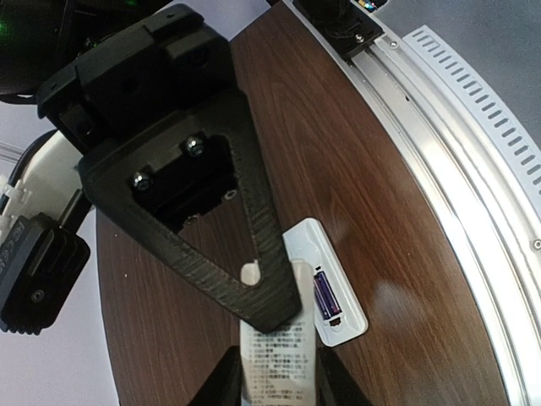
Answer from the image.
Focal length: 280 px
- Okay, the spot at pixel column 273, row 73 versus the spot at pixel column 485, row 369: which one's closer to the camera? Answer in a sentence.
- In this photo, of the spot at pixel column 273, row 73 and the spot at pixel column 485, row 369, the one closer to the camera is the spot at pixel column 485, row 369.
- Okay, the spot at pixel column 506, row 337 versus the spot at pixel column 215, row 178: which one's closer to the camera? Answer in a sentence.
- In this photo, of the spot at pixel column 506, row 337 and the spot at pixel column 215, row 178, the one closer to the camera is the spot at pixel column 215, row 178.
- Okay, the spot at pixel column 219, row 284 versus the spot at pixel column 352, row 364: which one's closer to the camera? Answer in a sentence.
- In this photo, of the spot at pixel column 219, row 284 and the spot at pixel column 352, row 364, the one closer to the camera is the spot at pixel column 219, row 284.
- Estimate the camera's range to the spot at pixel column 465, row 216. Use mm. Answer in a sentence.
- From where the picture was taken, the spot at pixel column 465, row 216 is about 225 millimetres away.
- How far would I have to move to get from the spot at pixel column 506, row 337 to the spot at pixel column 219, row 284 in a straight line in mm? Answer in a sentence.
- As the crow flies, the spot at pixel column 506, row 337 to the spot at pixel column 219, row 284 is 257 millimetres.
